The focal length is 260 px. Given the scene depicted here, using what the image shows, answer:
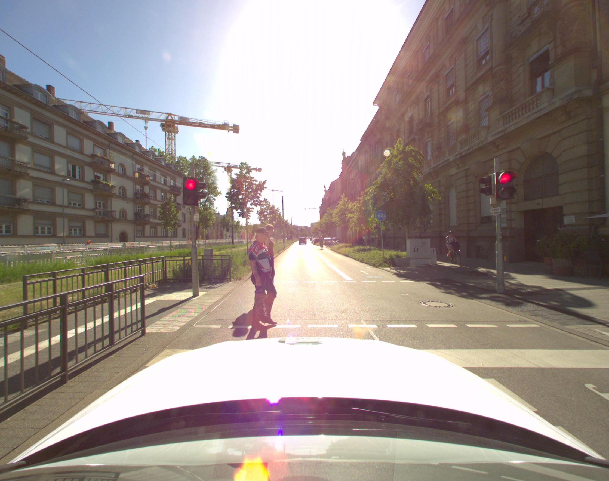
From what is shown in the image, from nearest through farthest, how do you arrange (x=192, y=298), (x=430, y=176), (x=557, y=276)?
(x=192, y=298), (x=557, y=276), (x=430, y=176)

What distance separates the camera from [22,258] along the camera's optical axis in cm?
1273

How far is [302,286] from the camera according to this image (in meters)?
8.50

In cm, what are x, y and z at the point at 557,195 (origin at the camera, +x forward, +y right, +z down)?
(1136, 1056, -186)

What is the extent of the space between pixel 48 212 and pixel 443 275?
34.4 metres

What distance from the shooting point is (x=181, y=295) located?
725cm

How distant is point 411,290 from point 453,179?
1389 centimetres

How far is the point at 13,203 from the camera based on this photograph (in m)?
22.0

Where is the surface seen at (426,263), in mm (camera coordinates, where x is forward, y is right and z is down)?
(14494, 6567, 1223)

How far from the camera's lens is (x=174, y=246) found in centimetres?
2878

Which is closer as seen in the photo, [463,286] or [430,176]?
[463,286]

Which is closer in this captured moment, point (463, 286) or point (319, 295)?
point (319, 295)

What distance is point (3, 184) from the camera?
71.0 feet

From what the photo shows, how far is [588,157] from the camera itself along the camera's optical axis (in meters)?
9.77

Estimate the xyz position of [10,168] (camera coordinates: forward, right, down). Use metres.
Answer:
(22.16, -25.73, -6.19)

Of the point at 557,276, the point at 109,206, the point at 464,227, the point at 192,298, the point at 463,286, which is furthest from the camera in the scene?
the point at 109,206

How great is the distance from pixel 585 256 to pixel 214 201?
66925 mm

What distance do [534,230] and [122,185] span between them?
144 ft

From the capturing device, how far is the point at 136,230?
3928 centimetres

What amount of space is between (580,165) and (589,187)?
0.86 meters

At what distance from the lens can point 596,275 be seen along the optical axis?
8.71m

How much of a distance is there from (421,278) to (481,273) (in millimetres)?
2767

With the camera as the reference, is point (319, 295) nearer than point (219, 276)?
Yes
